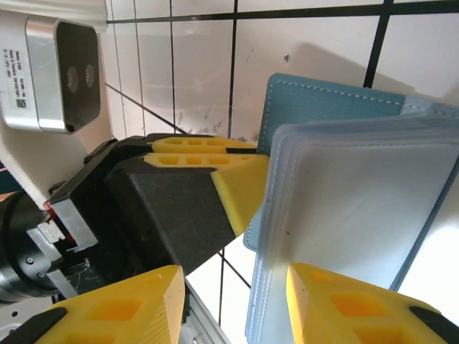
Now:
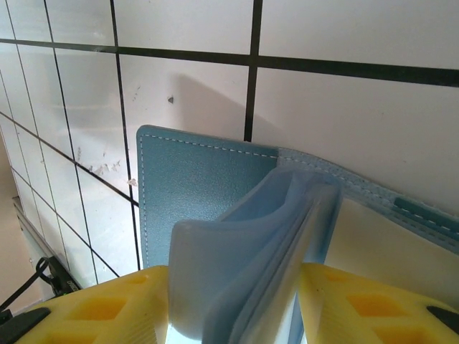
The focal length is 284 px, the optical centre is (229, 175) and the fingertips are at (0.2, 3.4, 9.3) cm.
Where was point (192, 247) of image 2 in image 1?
[319, 170]
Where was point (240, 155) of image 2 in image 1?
[364, 101]
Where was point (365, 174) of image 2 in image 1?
out of view
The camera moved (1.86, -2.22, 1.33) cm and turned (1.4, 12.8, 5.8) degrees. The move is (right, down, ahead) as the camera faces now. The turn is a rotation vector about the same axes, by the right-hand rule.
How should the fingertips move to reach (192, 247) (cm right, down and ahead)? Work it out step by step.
Same point in image 1: (319, 170)
Lens distortion: small
With the camera's turn undone = (319, 170) rotated by (-1.4, -12.8, -5.8) degrees = (252, 171)
Parallax in y = 171 - 247 = -76 px
Pixels from centre = 171 - 175 = -4 px
Depth = (focal length * move down - pixels from centre * move ahead) / parallax = (284 * (-2.22) - (-4) * 1.33) / (-76) = (-630.48 - (-5.32)) / (-76) = -625.16 / (-76) = 8.2 cm
Right of the camera = (x - centre x) * depth / focal length = (192 - 229) * 8.2 / 284 = -1.1 cm
Down from the camera = (y - centre y) * depth / focal length = (247 - 175) * 8.2 / 284 = 2.1 cm
Offset = (right, down, depth) - fingertips = (-1.1, 2.1, 8.2) - (0.2, 3.4, 9.3) = (-1.3, -1.3, -1.1) cm
Between the fingers? maybe
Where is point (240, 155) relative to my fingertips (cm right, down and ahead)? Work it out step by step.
Same point in image 1: (364, 101)
Lens distortion: small
With the camera's turn undone = (364, 101) rotated by (-1.4, -12.8, -5.8) degrees = (285, 104)
Parallax in y = 104 - 155 = -51 px
Pixels from centre = 104 - 175 = -71 px
Depth = (focal length * move down - pixels from centre * move ahead) / parallax = (284 * (-2.22) - (-71) * 1.33) / (-51) = (-630.48 - (-94.43)) / (-51) = -536.05 / (-51) = 10.5 cm
Right of the camera = (x - centre x) * depth / focal length = (240 - 229) * 10.5 / 284 = 0.4 cm
Down from the camera = (y - centre y) * depth / focal length = (155 - 175) * 10.5 / 284 = -0.7 cm
Offset = (right, down, depth) - fingertips = (0.4, -0.7, 10.5) - (0.2, 3.4, 9.3) = (0.2, -4.1, 1.2) cm
Between the fingers? no
